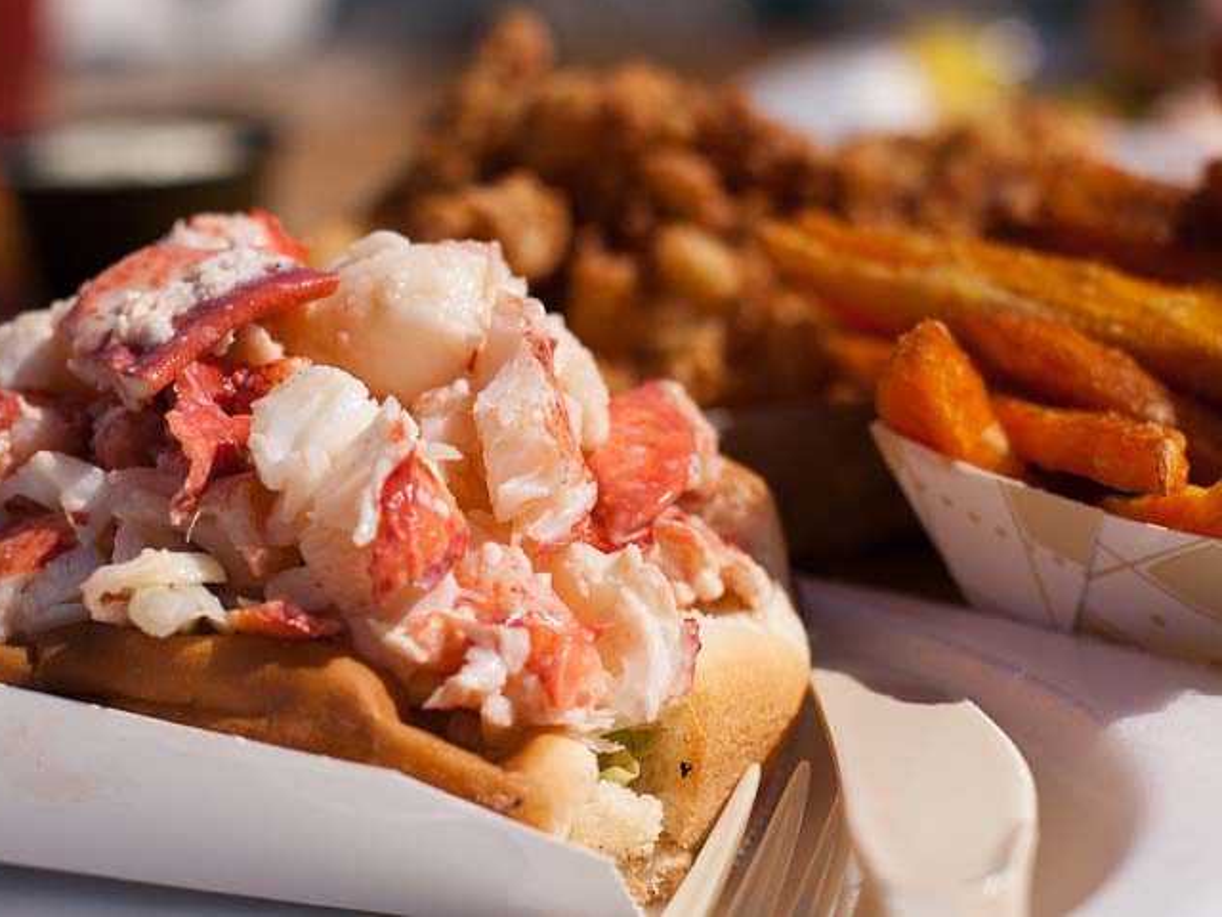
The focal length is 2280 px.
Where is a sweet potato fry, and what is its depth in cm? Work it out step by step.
Pixel: (1062, 363)
Endpoints: (949, 319), (1175, 409)
Size in pixels = sqrt((1175 - 949)**2 + (409 - 319)**2) = 243 px
Actual size ~ 3.6 cm
Distance from the camera = focal length * actual size / size in pixels = 2280 * 3.6 / 243 = 33.8 cm
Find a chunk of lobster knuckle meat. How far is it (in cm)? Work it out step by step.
Pixel: (176, 312)
Endpoints: (69, 350), (331, 274)
Size in pixels = sqrt((331 - 69)**2 + (350 - 274)**2) = 273 px
Actual size ~ 3.6 cm
Distance from the camera = focal length * actual size / size in pixels = 2280 * 3.6 / 273 = 30.1 cm
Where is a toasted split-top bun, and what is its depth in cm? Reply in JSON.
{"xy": [379, 721], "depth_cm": 27.8}
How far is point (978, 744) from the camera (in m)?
0.29
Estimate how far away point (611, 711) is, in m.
0.29
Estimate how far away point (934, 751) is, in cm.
29.2
